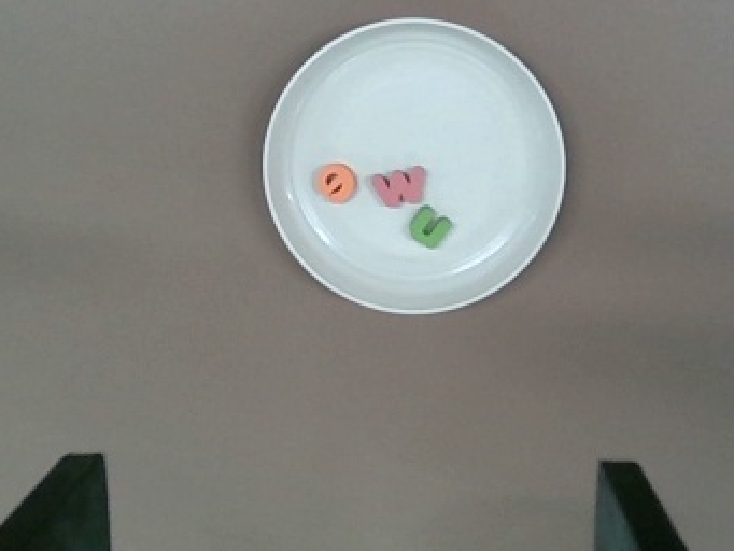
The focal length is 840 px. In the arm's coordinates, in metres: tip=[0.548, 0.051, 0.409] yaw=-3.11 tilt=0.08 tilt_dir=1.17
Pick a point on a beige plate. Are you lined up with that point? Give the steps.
Beige plate: pixel (453, 97)
Going straight down, the gripper lands at: (412, 150)
Gap right in the picture ~ 0.027 m
Gap up in the picture ~ 0.035 m
Picture right, in the arm's axes = (cos(yaw), sin(yaw)) = (cos(-3.11), sin(-3.11)) = (-1.000, -0.032)
Picture up, in the arm's axes = (-sin(yaw), cos(yaw)) = (0.032, -1.000)
Move = gap right * picture right + gap up * picture up = 0.027 * (-1.000, -0.032) + 0.035 * (0.032, -1.000) = (-0.026, -0.036) m
Target = tip + move = (0.548, 0.051) + (-0.026, -0.036) = (0.522, 0.015) m
Distance to move = sqrt((-0.026)**2 + (-0.036)**2) = 0.044 m
Lined up (within 0.02 m)? 0.044 >= 0.02, so no
